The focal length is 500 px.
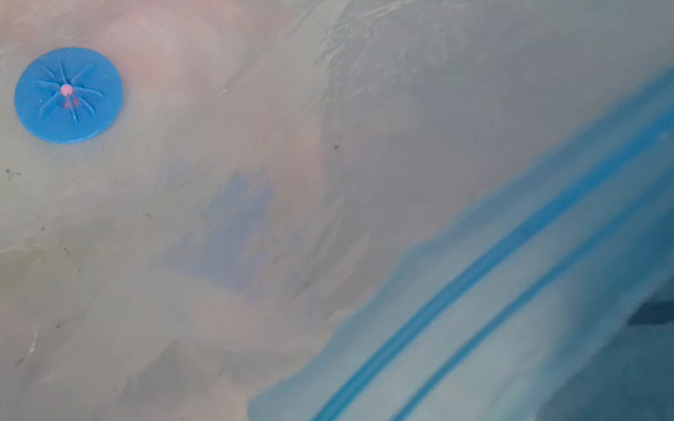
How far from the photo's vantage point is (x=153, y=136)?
24.6cm

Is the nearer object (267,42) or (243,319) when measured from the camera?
(243,319)

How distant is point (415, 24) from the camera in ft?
0.993

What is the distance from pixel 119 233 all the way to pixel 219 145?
65 mm

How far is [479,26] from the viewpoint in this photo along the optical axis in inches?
12.05

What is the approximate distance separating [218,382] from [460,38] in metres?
0.213

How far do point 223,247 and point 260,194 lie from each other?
0.103 feet

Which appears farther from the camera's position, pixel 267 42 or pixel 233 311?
pixel 267 42

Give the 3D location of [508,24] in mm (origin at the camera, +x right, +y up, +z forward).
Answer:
(87, 89, 309)

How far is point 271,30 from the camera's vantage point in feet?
0.939

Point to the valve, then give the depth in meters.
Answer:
(69, 94), 0.246 meters

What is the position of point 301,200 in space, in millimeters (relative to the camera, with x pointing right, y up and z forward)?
(-19, 3, 247)

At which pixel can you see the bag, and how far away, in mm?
[170, 193], 235 mm

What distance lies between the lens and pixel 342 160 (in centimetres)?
25.8

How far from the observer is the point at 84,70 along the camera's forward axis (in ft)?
0.831

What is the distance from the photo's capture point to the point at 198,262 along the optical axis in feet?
0.734

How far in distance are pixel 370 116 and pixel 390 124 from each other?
0.011 m

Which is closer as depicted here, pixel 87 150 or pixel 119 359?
pixel 119 359

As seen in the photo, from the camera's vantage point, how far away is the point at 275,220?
240 mm
